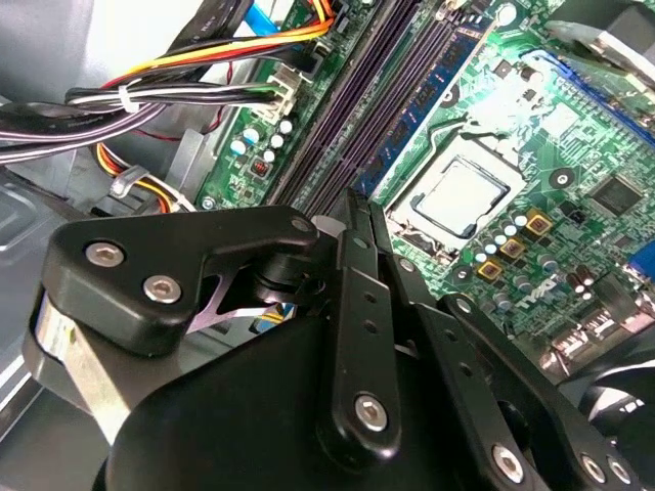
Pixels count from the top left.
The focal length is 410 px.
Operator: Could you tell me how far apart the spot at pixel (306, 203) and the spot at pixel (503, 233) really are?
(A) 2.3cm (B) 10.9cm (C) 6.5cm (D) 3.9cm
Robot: B
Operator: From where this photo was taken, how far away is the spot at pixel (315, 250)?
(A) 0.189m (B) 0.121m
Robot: B
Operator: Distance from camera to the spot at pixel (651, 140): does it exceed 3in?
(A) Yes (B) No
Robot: A
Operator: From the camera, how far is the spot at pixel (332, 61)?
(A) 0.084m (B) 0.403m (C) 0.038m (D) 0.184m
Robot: D
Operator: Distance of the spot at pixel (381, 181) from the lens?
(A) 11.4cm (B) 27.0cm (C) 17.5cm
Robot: C
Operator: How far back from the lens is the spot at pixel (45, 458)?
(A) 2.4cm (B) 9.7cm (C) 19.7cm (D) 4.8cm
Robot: C
